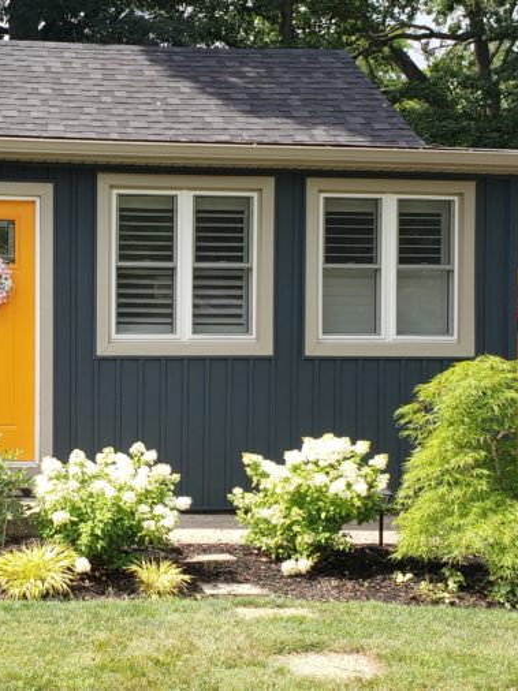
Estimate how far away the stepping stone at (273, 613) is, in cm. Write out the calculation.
Edge pixels: (235, 612), (313, 613)
Physical size: about 35.7 cm
Apparent size = sqrt((313 - 235)^2 + (613 - 612)^2) = 78 px
Focal length: about 1030 px
Depth = focal length * physical size / apparent size = 1030 * 35.7 / 78 = 471.4 cm
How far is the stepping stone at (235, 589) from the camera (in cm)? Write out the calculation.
Edge pixels: (201, 589), (266, 589)
Physical size: about 33.2 cm
Apparent size = 266 - 201 = 65 px
Depth = focal length * physical size / apparent size = 1030 * 33.2 / 65 = 526.1 cm
